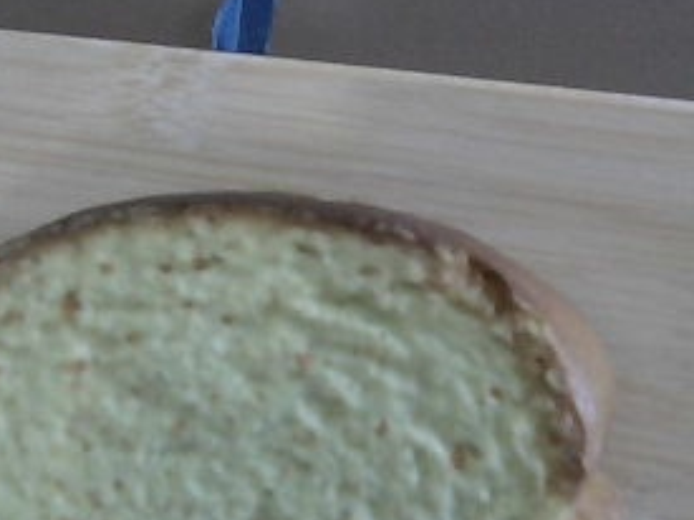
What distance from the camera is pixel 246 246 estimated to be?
165 millimetres

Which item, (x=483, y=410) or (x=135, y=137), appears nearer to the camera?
(x=483, y=410)

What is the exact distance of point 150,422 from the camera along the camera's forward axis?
166 mm

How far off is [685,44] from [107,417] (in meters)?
0.105

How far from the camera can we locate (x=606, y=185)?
0.559 feet

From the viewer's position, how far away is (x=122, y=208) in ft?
0.563

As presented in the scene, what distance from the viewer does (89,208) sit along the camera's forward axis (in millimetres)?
192

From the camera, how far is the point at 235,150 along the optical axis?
7.31 inches

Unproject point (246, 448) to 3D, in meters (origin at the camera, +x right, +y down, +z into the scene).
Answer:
(-0.014, 0.025, 0.162)

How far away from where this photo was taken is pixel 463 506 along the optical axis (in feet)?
0.507

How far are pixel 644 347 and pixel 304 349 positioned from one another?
1.94 inches

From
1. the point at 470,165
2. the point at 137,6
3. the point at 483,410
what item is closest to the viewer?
the point at 483,410

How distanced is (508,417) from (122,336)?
5.6 cm

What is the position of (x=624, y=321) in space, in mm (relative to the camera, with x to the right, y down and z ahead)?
(40, 9, 169)

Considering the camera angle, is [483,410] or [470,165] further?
[470,165]

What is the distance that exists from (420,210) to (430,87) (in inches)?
0.76

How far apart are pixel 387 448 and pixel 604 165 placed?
0.052m

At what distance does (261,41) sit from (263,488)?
7.9cm

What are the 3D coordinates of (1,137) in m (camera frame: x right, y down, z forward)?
(-0.057, -0.020, 0.197)

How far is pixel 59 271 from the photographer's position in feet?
0.563

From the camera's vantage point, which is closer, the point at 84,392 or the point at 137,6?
the point at 84,392

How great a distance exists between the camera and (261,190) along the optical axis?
0.184 metres

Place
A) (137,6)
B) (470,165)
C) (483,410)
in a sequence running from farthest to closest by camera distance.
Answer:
(137,6) → (470,165) → (483,410)
